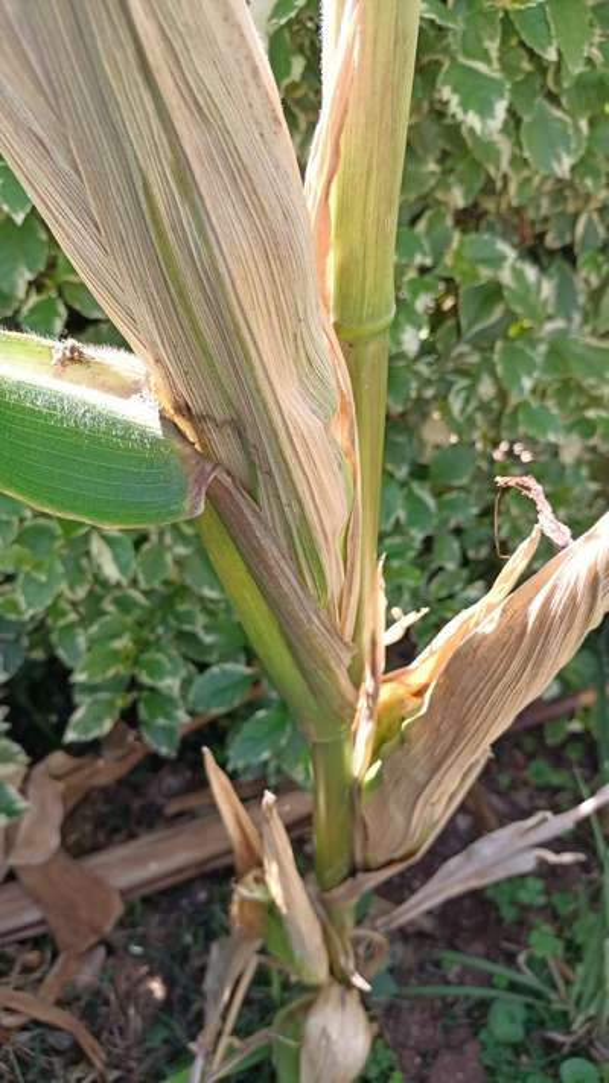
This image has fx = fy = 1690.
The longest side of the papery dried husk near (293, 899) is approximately 102 millimetres.
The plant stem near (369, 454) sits 775 millimetres from the camera.
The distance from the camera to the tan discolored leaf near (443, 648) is 821 millimetres.
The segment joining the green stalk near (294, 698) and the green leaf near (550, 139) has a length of 402 millimetres.
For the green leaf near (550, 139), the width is 34 millimetres.
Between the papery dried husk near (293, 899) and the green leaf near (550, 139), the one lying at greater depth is the green leaf.
